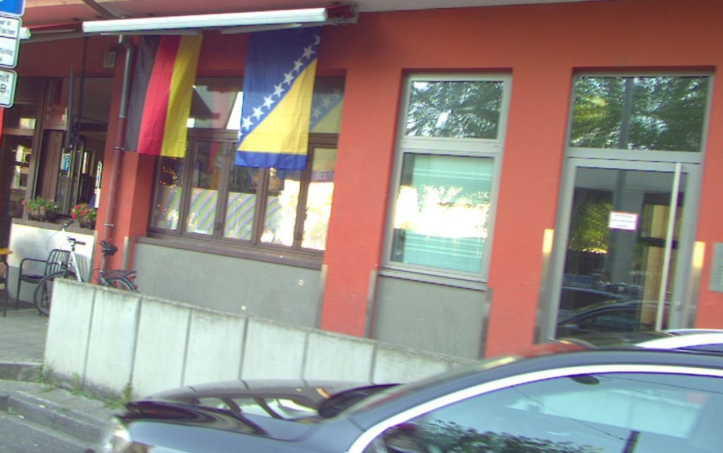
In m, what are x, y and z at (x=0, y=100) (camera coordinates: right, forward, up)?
(-3.20, 5.44, 1.09)

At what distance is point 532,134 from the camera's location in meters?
6.52

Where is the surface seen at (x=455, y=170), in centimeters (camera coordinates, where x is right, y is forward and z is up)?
(93, 695, 55)

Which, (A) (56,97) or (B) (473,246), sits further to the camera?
(A) (56,97)

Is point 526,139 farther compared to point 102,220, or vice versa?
point 102,220

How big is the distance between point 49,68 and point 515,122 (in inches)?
256

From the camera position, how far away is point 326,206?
26.0ft

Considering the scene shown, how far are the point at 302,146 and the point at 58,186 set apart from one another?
4.32 metres

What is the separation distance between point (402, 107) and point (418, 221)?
1.17 metres

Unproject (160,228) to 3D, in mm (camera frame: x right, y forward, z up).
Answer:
(-2711, 8581, -24)

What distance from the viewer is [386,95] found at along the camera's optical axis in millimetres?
7063

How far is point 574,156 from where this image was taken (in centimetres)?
652

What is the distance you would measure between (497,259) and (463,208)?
2.08 feet

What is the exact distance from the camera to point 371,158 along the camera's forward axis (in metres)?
7.04

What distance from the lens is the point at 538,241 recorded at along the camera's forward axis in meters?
6.45

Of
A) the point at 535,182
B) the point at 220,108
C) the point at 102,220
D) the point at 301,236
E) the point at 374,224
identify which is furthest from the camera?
the point at 220,108

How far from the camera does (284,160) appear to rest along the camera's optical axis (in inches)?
283

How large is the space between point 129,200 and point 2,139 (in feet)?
10.2

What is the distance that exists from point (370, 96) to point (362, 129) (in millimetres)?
350

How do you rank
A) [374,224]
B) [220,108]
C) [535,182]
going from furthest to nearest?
[220,108]
[374,224]
[535,182]

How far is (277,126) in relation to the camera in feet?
23.8

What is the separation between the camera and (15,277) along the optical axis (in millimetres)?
8850

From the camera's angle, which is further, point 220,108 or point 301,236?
point 220,108
